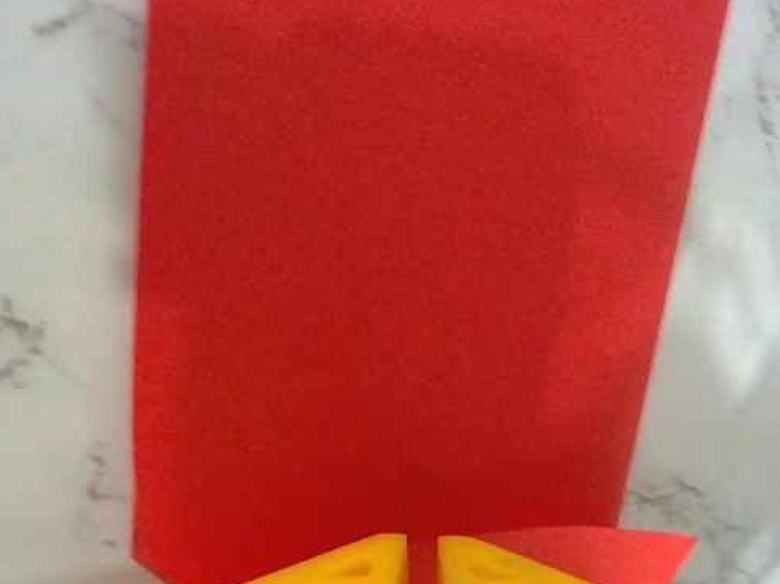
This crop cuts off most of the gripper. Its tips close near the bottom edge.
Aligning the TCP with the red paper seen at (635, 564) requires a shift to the right.
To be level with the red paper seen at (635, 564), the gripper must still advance 2.0cm.
